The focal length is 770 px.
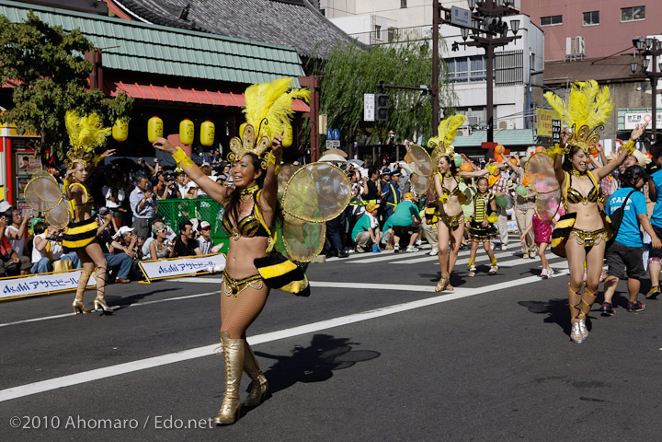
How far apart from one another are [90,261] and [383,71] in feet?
95.0

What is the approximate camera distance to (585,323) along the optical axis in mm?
7836

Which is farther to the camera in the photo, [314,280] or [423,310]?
[314,280]

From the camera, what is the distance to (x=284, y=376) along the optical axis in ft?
21.4

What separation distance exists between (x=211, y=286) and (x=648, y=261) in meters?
6.82

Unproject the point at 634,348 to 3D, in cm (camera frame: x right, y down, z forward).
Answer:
(291, 122, 736)

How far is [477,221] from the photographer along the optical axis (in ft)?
44.8

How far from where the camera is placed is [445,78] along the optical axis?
4116 cm

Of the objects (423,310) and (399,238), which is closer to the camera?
(423,310)

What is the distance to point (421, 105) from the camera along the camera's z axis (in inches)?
1542

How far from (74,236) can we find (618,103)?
179 ft

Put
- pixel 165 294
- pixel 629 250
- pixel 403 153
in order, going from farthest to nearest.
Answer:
pixel 403 153 > pixel 165 294 > pixel 629 250

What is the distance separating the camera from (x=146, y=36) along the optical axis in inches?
1003

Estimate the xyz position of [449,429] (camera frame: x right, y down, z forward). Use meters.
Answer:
(0.77, 1.36, 5.02)

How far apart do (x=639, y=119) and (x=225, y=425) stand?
5370cm

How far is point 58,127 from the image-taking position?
671 inches

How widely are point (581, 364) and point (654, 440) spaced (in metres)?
1.96

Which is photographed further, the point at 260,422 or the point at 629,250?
the point at 629,250

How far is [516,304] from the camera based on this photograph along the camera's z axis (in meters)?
10.0

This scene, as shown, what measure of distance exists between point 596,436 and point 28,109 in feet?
48.8

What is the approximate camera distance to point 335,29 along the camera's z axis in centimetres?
4081

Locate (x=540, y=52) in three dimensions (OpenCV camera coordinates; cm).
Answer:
(1538, -1240, 5644)

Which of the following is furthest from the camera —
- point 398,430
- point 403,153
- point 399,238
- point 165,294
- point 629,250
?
point 403,153
